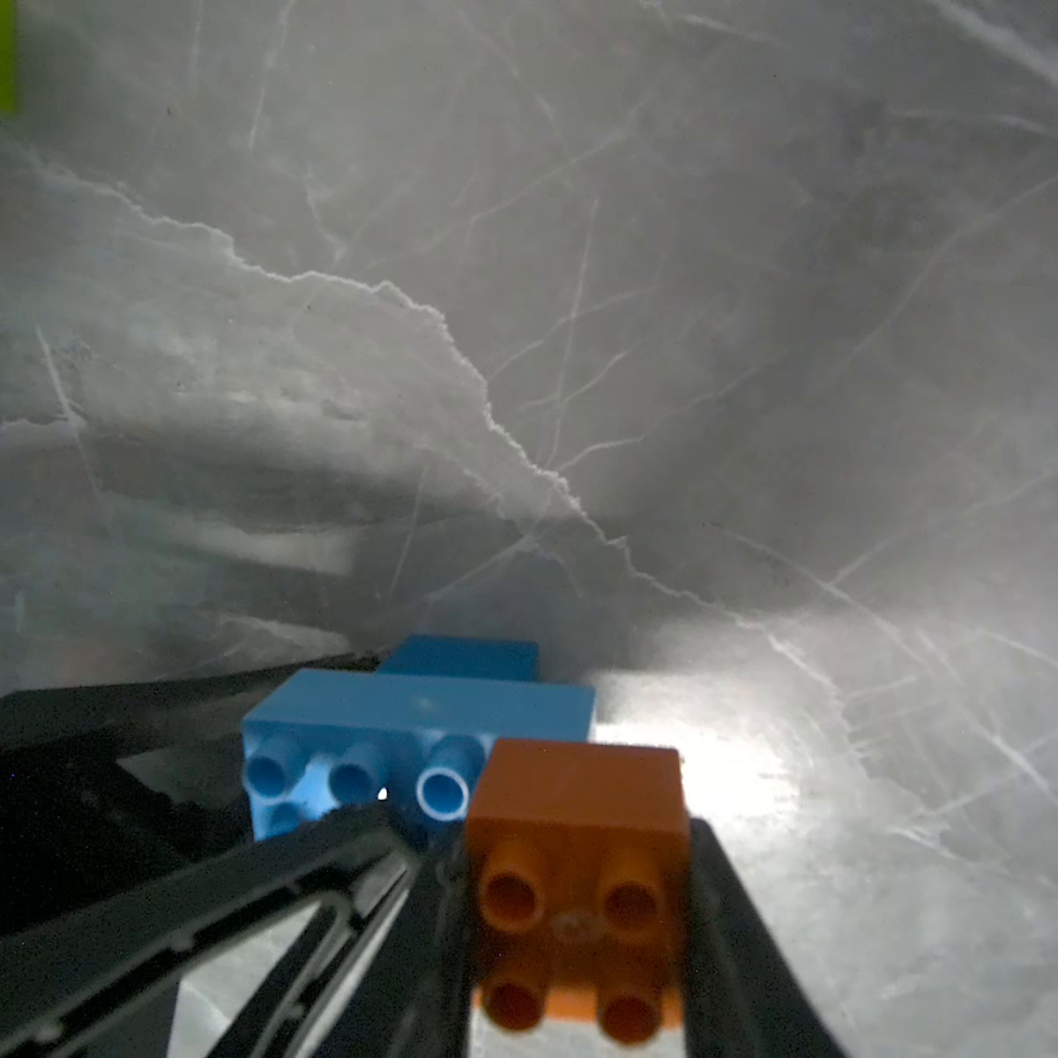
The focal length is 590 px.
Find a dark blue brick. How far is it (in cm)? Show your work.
Location: (467, 657)
Edges: (390, 653), (537, 662)
Span in the image = √((537 − 390)² + (662 − 653)²) = 147 px
Real span ≈ 3.4 cm
Depth = focal length × real span ÷ span in the image = 590 × 3.4 ÷ 147 = 13.6 cm
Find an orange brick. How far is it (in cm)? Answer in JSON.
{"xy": [576, 881], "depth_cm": 8.1}
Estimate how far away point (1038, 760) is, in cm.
12.4
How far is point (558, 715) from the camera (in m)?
0.114
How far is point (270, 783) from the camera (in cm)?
11.1
